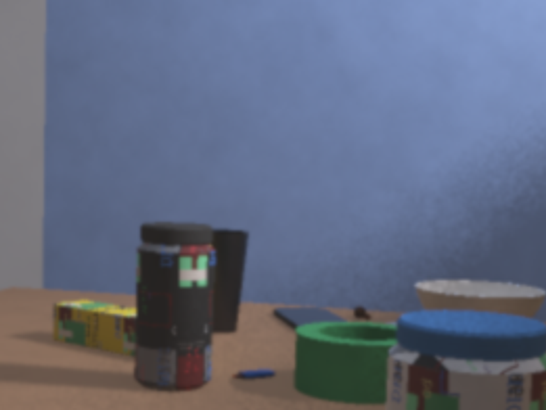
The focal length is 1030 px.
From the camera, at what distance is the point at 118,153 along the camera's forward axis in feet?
4.947

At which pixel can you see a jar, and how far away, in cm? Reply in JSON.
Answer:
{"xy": [174, 306], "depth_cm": 81.6}

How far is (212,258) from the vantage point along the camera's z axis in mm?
837

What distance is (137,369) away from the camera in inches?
32.87

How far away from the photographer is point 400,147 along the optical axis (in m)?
1.417

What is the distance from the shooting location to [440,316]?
0.572 metres

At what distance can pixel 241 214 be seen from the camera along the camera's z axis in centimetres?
147.0

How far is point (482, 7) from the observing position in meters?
1.387

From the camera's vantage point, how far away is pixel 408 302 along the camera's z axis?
1.422m
